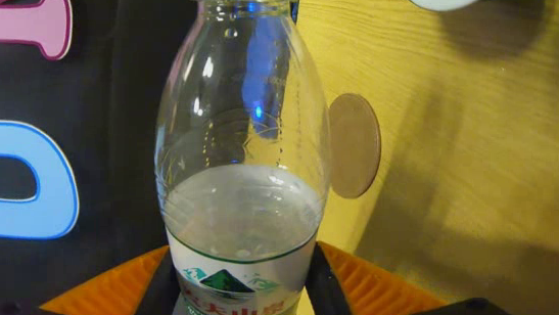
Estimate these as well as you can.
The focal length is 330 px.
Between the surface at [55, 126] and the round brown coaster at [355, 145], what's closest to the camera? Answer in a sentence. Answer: Of the two, the surface at [55, 126] and the round brown coaster at [355, 145], the one nearest the camera is the round brown coaster at [355, 145].
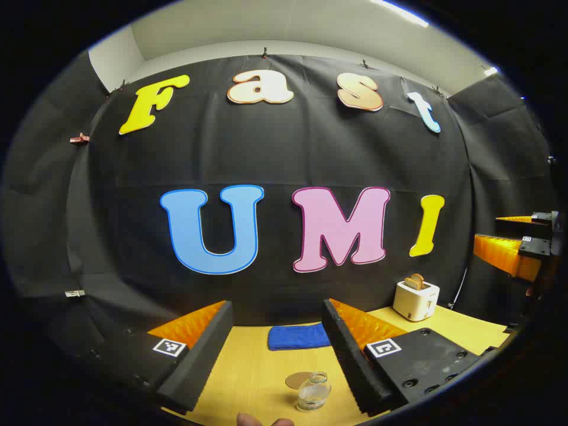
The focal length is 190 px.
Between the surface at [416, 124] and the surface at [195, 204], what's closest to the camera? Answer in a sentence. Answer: Of the two, the surface at [416, 124] and the surface at [195, 204], the one nearest the camera is the surface at [195, 204].
